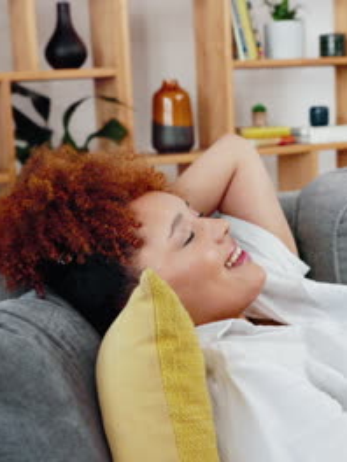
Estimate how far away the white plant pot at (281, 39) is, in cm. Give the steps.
Opposite edges: (264, 38), (304, 38)
Real size ≈ 14.5 cm
Size in pixels = 304 - 264 = 40 px
Focal length ≈ 860 px
Depth = focal length × real size / size in pixels = 860 × 14.5 / 40 = 311.8 cm
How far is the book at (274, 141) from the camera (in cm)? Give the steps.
Opposite edges: (254, 144), (296, 139)
Real size ≈ 15.3 cm
Size in pixels = √((296 - 254)² + (144 - 139)²) = 42 px
Depth = focal length × real size / size in pixels = 860 × 15.3 / 42 = 313.3 cm
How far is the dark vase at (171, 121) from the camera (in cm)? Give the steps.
Opposite edges: (173, 79), (173, 153)
Real size ≈ 25.8 cm
Size in pixels = 153 - 79 = 74 px
Depth = focal length × real size / size in pixels = 860 × 25.8 / 74 = 299.8 cm
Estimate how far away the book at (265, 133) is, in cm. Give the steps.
Opposite edges: (239, 133), (292, 131)
Real size ≈ 19.5 cm
Size in pixels = √((292 - 239)² + (133 - 131)²) = 53 px
Depth = focal length × real size / size in pixels = 860 × 19.5 / 53 = 316.4 cm
